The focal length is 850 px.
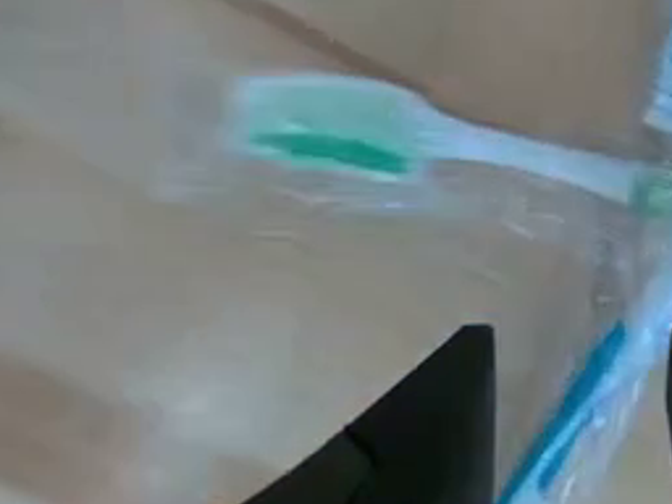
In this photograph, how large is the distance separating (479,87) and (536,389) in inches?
2.46

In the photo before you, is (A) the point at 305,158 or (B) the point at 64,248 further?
(B) the point at 64,248

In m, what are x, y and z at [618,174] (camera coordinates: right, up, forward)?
(0.048, 0.013, 0.139)

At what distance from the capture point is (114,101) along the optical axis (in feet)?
0.519

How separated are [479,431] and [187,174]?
0.094m

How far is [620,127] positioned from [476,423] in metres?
0.074

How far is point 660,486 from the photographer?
0.554 ft

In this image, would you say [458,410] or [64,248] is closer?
[458,410]

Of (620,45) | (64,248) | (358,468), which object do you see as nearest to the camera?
(358,468)

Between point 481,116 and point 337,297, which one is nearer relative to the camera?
point 481,116

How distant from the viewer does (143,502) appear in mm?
207

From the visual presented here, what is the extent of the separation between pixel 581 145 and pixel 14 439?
0.142 m

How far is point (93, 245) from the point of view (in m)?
0.175

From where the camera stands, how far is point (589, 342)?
15.7cm

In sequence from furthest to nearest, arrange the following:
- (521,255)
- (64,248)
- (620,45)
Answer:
(64,248)
(521,255)
(620,45)

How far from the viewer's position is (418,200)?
0.152m

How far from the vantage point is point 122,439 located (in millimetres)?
198

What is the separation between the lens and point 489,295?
0.158 metres

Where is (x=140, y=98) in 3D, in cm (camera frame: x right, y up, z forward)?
(-3.3, 2.7, 15.7)

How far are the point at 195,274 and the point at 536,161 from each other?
0.070 meters

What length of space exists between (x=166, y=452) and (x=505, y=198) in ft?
0.321

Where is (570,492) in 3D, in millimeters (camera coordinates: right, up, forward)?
(49, -50, 173)

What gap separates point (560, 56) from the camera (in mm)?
133
